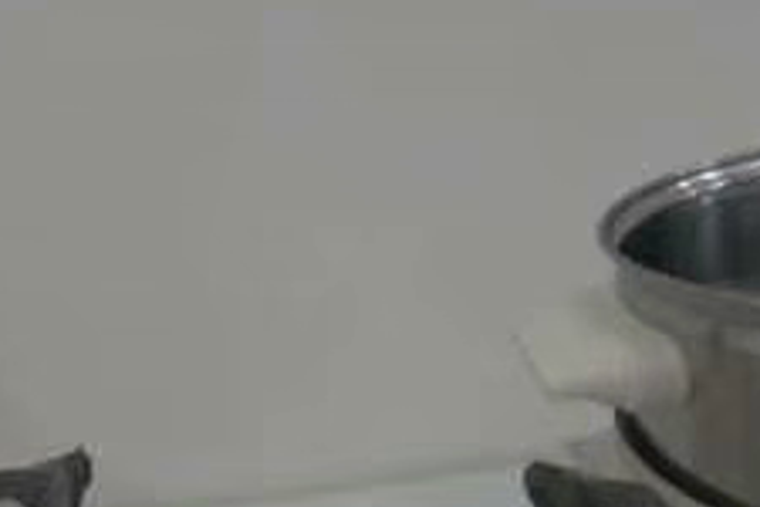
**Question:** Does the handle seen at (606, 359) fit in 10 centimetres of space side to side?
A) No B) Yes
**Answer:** B) Yes

